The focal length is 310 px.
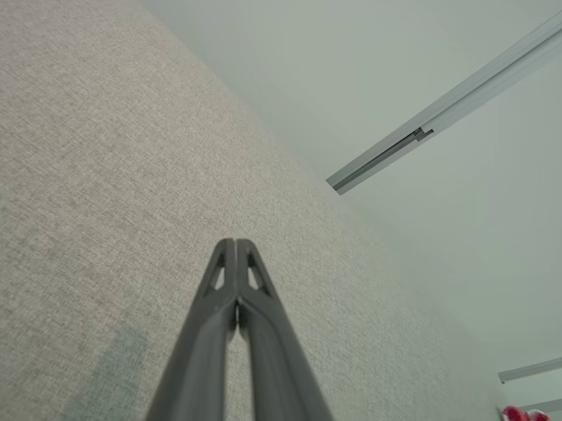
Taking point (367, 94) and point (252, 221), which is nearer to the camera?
point (252, 221)

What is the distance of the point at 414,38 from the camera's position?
0.619 metres

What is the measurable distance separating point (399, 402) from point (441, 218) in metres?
0.677

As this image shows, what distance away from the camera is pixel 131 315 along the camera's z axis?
0.140 meters

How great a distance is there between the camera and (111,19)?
27.2 cm

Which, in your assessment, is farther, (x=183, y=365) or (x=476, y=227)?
(x=476, y=227)

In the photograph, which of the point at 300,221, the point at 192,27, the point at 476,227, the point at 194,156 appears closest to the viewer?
the point at 194,156

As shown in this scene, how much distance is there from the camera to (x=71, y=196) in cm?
14.7

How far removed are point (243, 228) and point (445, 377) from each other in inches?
12.45

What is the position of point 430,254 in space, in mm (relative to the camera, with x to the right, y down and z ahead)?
(414, 124, 920)

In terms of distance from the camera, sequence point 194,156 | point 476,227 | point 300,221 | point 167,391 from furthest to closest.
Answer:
point 476,227, point 300,221, point 194,156, point 167,391

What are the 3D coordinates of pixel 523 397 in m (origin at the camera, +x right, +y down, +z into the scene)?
(0.831, 0.643, 1.107)

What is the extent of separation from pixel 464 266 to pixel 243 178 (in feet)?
2.851

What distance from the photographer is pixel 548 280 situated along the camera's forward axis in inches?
36.44

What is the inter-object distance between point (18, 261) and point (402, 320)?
1.184 ft

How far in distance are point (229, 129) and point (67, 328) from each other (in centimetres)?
23.9

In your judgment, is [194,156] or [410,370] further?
[410,370]

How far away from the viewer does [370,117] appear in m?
0.713

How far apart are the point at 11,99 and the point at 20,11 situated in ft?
0.301

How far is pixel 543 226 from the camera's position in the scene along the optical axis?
835mm

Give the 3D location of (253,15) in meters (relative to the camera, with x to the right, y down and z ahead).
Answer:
(-0.052, -0.371, 0.602)

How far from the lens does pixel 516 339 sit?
42.52 inches

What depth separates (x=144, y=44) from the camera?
0.945 ft
